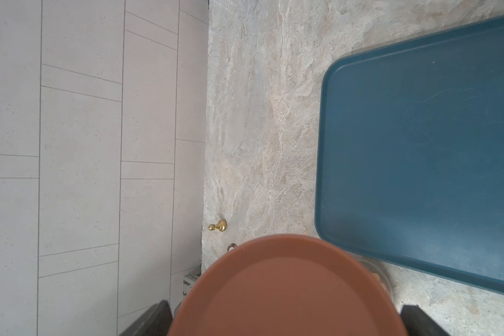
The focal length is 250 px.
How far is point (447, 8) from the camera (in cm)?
30.2
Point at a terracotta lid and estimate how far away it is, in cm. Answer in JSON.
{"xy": [285, 313], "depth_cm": 8.0}
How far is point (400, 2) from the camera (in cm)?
33.7
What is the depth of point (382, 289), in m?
0.078
